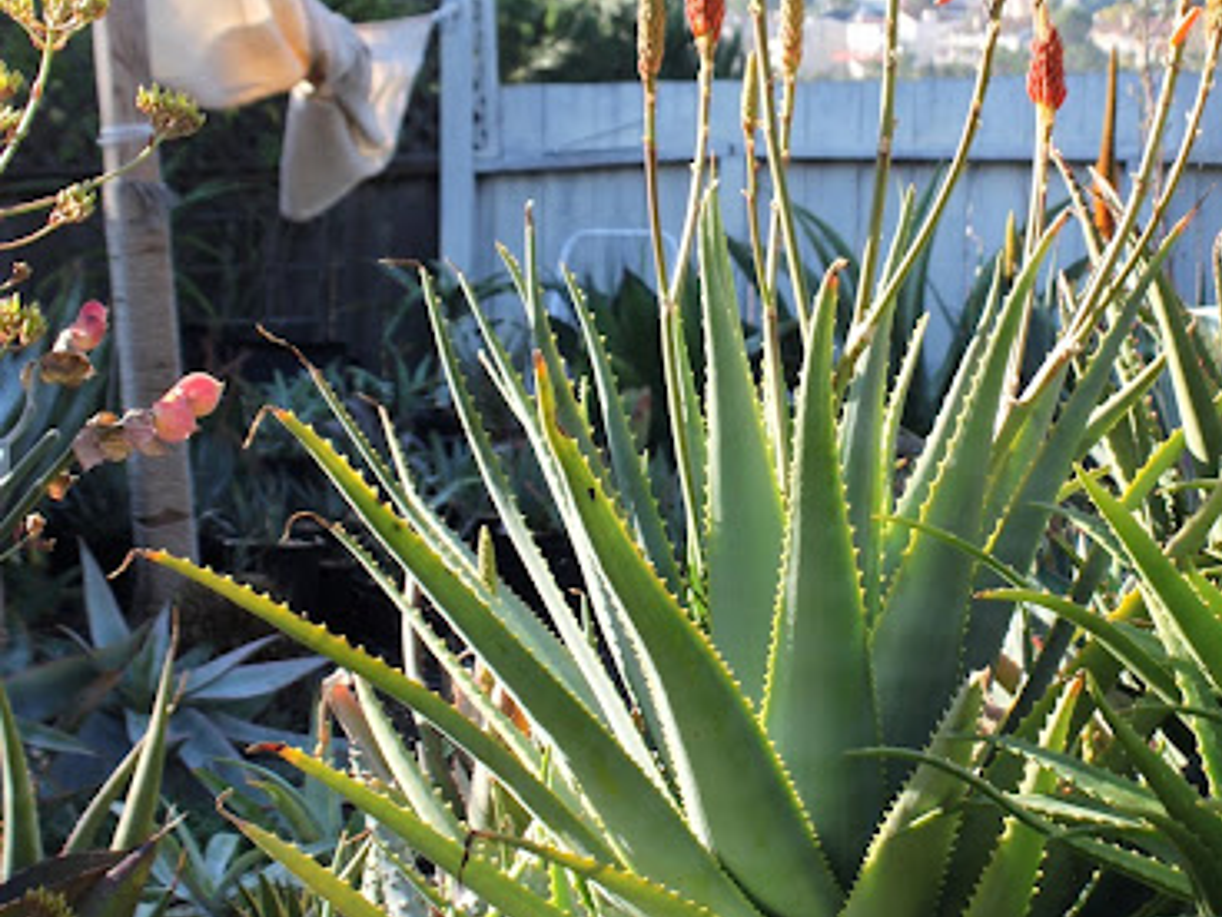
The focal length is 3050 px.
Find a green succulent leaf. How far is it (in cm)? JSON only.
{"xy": [825, 626], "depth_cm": 220.6}
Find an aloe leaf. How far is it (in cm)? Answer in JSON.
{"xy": [532, 696], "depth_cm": 216.0}
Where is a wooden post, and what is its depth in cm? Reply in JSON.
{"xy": [121, 61], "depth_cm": 470.6}
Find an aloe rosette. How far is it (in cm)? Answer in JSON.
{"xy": [762, 672], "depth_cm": 232.5}
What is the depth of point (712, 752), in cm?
218.0
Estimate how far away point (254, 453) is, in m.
5.544
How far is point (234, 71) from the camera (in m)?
5.761
